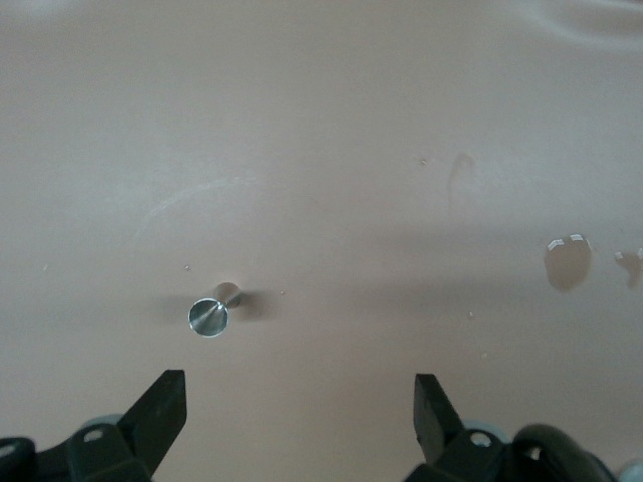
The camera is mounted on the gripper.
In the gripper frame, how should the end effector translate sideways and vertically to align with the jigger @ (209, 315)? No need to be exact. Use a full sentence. In the gripper's frame, pointing the fingers straight at the jigger @ (209, 315) calls for a shift of 5 inches left and 2 inches down.
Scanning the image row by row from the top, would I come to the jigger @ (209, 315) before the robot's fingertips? Yes.
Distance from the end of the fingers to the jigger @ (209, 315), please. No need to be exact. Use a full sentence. From the fingertips, the distance to the jigger @ (209, 315) comes to 13 inches.
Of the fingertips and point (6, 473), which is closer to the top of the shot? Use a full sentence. The fingertips are nearer the top of the shot than point (6, 473).
